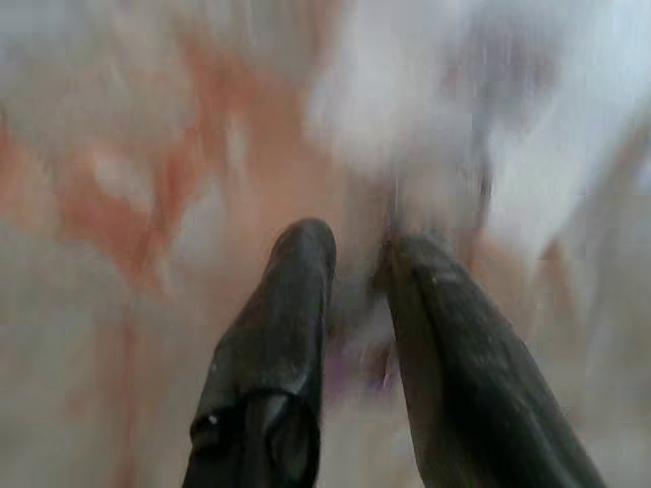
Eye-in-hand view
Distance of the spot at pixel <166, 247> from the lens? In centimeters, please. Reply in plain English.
The camera sees the spot at pixel <166, 247> at a depth of 13 cm.

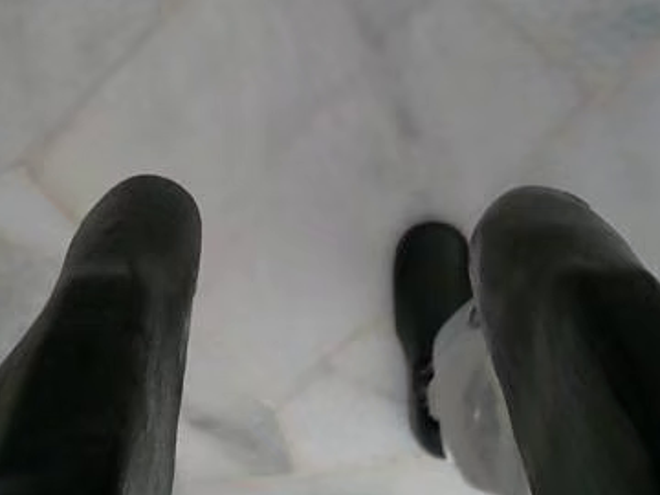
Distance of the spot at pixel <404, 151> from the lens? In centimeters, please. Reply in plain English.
The camera sees the spot at pixel <404, 151> at a depth of 63 cm.

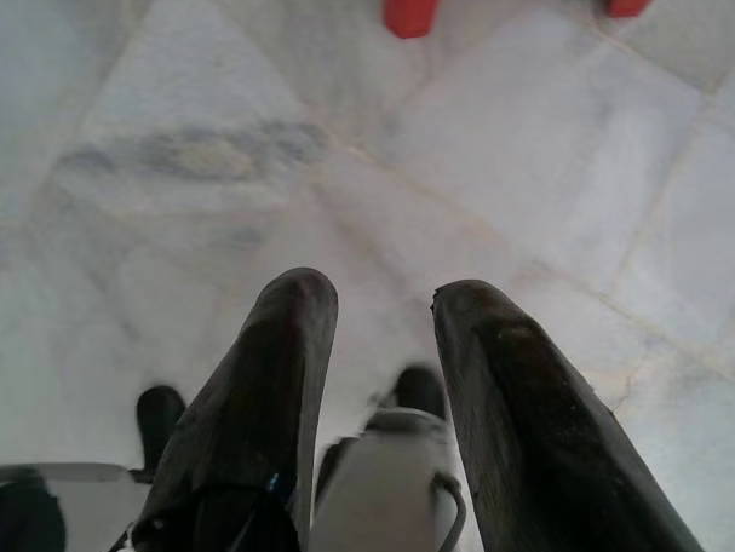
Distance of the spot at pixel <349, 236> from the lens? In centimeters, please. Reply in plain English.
The camera sees the spot at pixel <349, 236> at a depth of 65 cm.

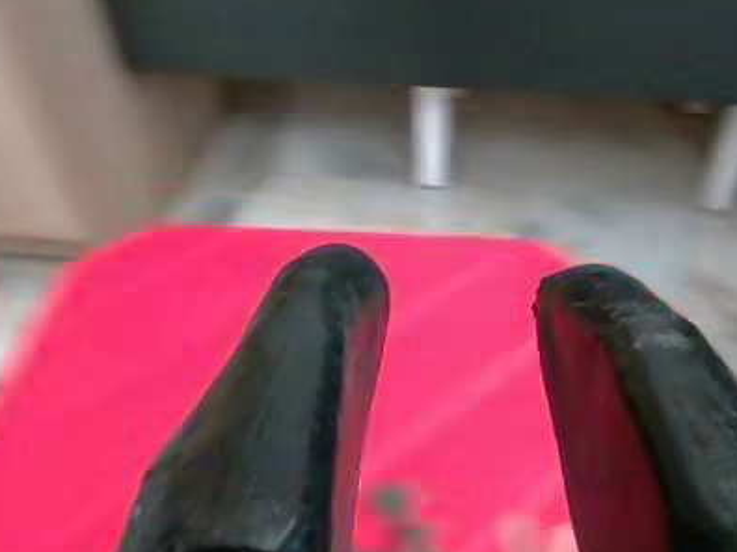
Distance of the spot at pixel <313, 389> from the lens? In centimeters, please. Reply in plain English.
The camera sees the spot at pixel <313, 389> at a depth of 7 cm.

